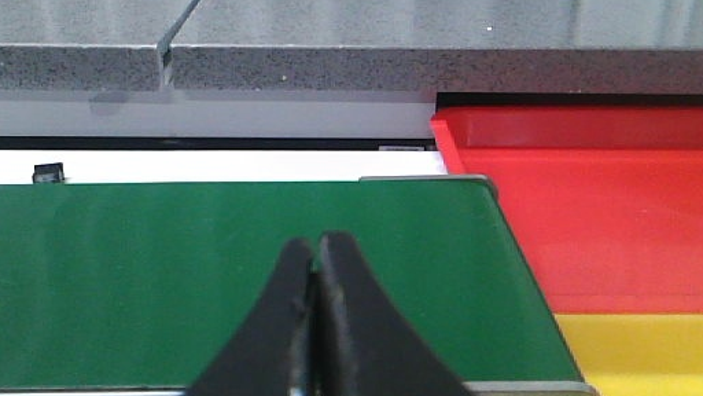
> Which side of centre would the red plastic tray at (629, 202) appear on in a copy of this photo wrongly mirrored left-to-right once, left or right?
left
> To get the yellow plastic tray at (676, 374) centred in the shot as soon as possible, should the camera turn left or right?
right
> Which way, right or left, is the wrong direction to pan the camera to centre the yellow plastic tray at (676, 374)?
left
